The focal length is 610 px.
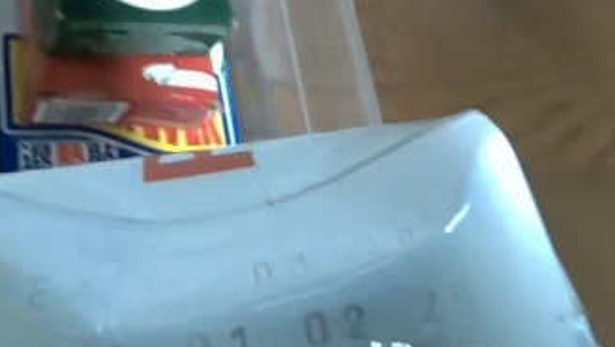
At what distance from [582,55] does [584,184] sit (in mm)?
117

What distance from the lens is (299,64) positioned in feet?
0.77

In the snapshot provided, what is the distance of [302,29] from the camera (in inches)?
9.16

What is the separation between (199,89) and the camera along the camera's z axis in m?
0.22

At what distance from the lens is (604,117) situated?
49.1 centimetres

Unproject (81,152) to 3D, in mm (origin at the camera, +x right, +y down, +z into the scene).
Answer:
(-84, -7, 217)

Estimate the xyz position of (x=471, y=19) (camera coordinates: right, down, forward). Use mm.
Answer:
(113, -108, 437)

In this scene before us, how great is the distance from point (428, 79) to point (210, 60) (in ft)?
0.67

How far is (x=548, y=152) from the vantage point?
0.44m

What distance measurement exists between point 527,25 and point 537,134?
0.302ft

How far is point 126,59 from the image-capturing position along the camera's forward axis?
0.646ft

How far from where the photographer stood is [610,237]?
1.467ft

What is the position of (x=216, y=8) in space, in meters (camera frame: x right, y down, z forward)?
(-0.031, -0.055, 0.199)

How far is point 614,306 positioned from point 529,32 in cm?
19.7

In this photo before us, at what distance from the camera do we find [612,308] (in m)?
0.42

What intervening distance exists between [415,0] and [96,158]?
0.871ft

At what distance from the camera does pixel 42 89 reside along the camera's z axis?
187mm
